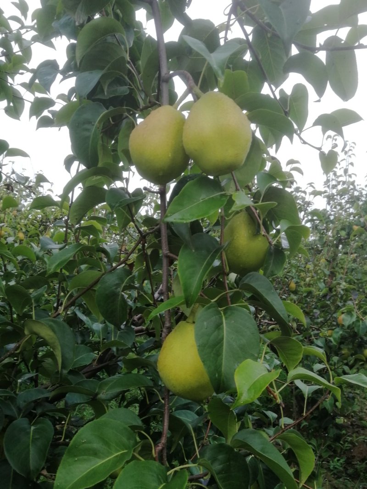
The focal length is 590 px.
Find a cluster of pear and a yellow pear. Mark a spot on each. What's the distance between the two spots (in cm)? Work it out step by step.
Cluster of pear: pixel (191, 139), depth ≈ 62.2 cm
Yellow pear: pixel (217, 134), depth ≈ 61.1 cm
Gap across the image ≈ 2.6 cm
Depth gap = 62.2 - 61.1 = 1.1 cm
Distance = sqrt(gap across the image^2 + depth gap^2) = sqrt(2.6^2 + 1.1^2) = 2.8 cm
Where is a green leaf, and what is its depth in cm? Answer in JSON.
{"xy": [225, 343], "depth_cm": 60.6}
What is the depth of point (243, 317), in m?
0.63
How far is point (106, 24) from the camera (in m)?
0.76
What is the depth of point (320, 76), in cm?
78.7
